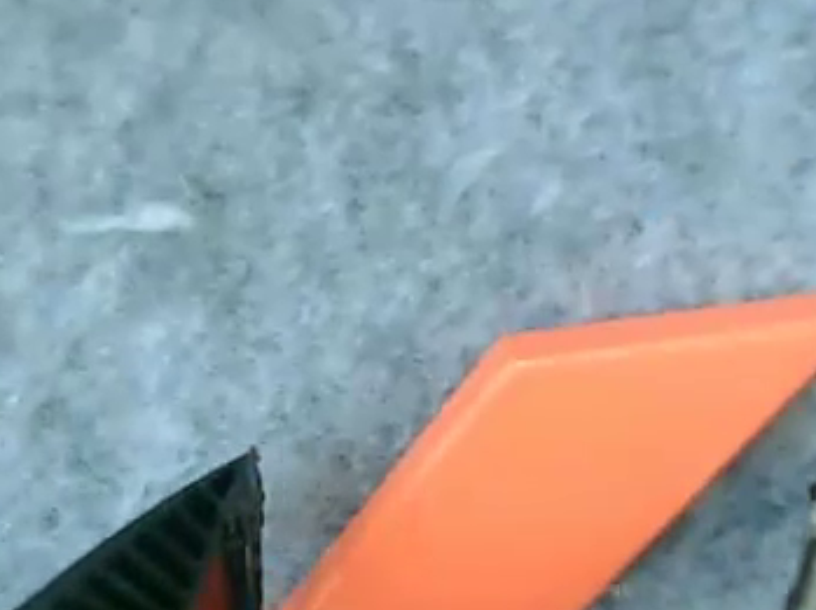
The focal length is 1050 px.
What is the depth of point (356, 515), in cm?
12.4
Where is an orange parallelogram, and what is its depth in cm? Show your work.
Location: (583, 435)
Edges: (461, 387), (635, 557)
Apparent size = √((635 − 461)² + (557 − 387)²) = 243 px
Actual size ≈ 2.6 cm
Distance = focal length × actual size ÷ apparent size = 1050 × 2.6 ÷ 243 = 11.2 cm
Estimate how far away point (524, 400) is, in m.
0.107
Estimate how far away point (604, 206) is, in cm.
10.9
